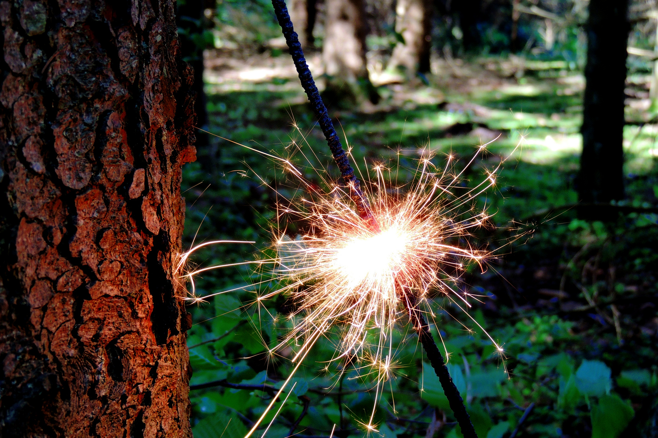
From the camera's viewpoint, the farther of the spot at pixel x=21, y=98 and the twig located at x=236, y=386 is the twig located at x=236, y=386.
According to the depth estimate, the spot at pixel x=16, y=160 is 42.9 cm from the camera.
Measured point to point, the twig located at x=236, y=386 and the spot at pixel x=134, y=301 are 20.5 cm apart.
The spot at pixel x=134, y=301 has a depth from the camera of 50.2 cm.
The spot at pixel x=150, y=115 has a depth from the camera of 49.4 cm.
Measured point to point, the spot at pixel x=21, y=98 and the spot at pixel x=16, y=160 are 4.6 cm apart.
